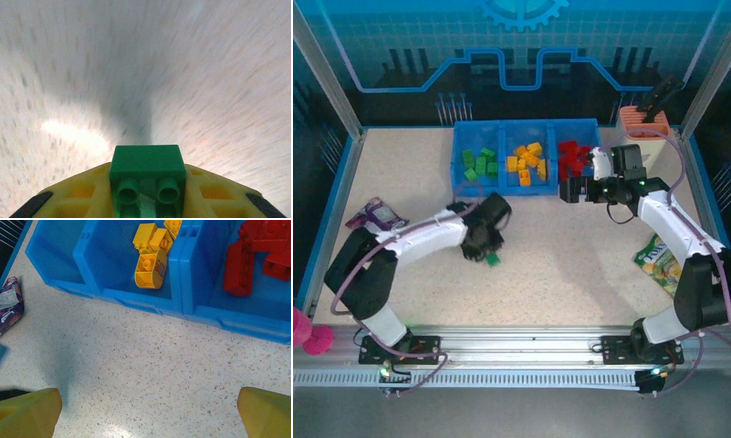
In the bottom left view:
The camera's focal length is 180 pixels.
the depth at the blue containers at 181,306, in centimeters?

Roughly 21 cm.

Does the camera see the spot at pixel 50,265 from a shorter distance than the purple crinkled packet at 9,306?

Yes.

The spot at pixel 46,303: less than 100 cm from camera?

Yes.

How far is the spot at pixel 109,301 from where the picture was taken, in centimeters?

30 cm.

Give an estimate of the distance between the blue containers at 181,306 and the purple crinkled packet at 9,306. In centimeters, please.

Somewhere around 50 cm.

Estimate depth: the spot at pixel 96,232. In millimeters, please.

The camera is 249 mm from the spot at pixel 96,232.

